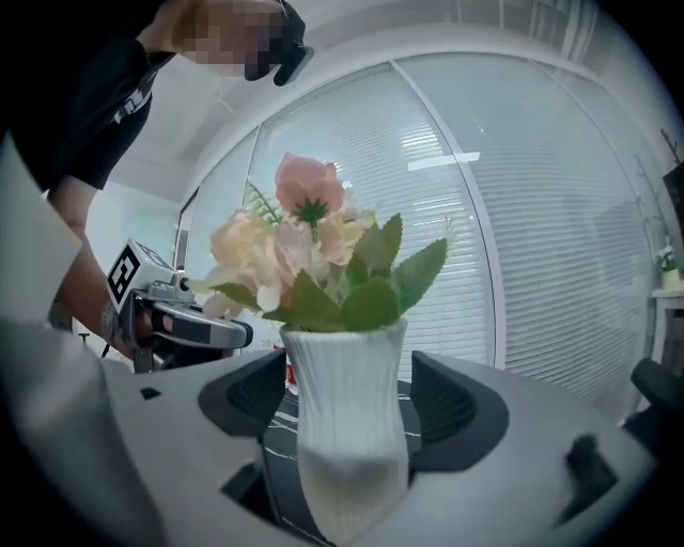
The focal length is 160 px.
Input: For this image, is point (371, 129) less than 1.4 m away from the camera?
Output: Yes.
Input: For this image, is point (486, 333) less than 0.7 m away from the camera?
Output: Yes.
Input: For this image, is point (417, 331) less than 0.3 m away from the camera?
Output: No.
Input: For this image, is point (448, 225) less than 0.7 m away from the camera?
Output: Yes.
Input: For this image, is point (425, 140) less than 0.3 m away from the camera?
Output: No.
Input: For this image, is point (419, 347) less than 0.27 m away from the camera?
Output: No.
